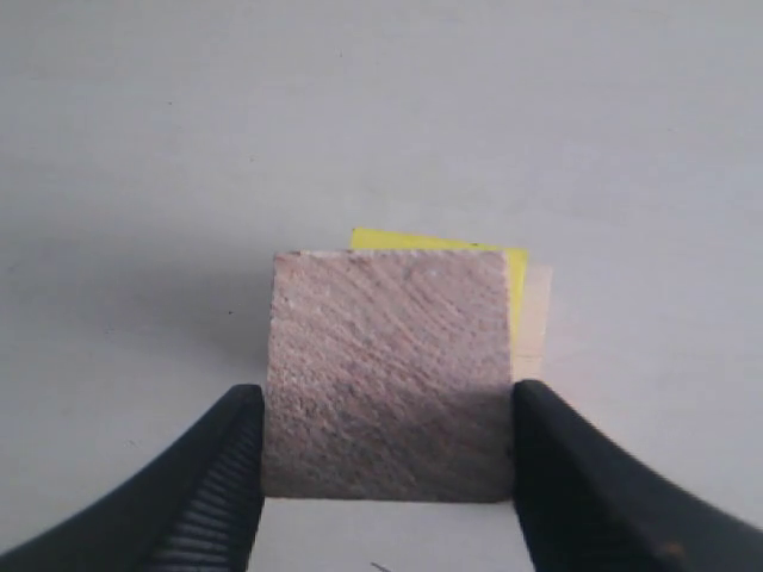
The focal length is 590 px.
the brown cube at (x=388, y=392), width

approx. 4.5cm

Depth to the brown cube at (x=388, y=392), please.

approx. 10.9cm

